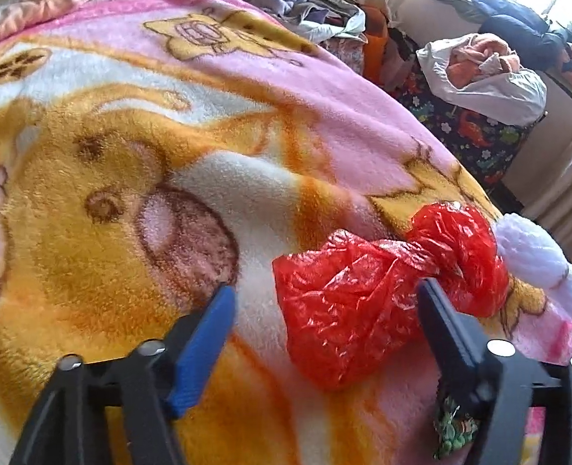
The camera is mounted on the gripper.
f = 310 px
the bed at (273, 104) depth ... 247 millimetres
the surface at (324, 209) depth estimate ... 175 millimetres
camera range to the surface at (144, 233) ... 144 millimetres
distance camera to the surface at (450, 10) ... 1016 millimetres
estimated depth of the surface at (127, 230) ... 142 millimetres
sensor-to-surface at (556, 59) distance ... 728 millimetres
